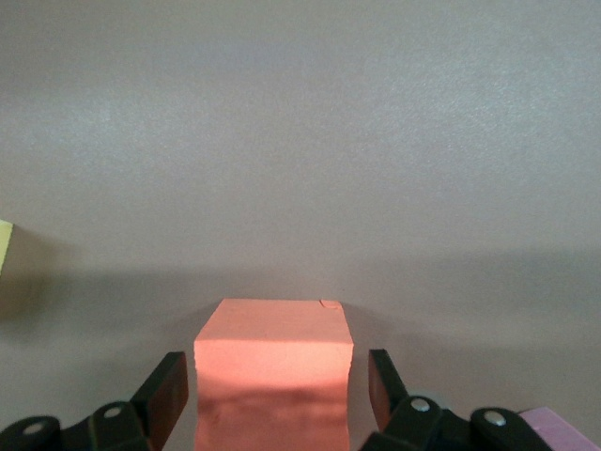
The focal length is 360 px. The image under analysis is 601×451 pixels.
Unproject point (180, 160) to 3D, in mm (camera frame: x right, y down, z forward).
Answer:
(-65, -36, 193)

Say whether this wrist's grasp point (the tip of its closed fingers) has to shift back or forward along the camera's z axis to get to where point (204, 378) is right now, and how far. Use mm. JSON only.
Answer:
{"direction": "back", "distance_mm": 24}

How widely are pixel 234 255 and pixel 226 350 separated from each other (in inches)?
2.62

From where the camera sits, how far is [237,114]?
0.19 meters

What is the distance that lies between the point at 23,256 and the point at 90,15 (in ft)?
0.44

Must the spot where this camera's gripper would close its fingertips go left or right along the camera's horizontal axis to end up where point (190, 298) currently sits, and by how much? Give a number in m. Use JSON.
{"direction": "left", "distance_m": 0.051}

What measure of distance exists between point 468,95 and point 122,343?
0.754 ft

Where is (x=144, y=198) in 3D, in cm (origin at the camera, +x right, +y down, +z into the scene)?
(-8.6, -1.5, 19.5)

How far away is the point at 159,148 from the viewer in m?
0.19

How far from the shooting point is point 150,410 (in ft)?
0.38

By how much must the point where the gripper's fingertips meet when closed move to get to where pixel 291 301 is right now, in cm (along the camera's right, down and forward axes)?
(0.5, -2.0, 3.3)

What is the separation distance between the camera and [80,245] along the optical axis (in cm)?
19.8

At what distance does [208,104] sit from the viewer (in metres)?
0.19

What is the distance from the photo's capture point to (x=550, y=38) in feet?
0.60

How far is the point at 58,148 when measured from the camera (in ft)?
0.64

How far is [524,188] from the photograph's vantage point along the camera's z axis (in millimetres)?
190

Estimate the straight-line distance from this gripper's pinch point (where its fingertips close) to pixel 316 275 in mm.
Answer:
50

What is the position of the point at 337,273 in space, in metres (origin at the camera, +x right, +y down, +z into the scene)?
(0.019, 0.025, 0.196)

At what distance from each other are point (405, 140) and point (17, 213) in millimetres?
214

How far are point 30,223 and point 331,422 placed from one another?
188mm

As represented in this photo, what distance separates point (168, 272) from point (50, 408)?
10.6 centimetres

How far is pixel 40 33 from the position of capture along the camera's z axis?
0.19 meters
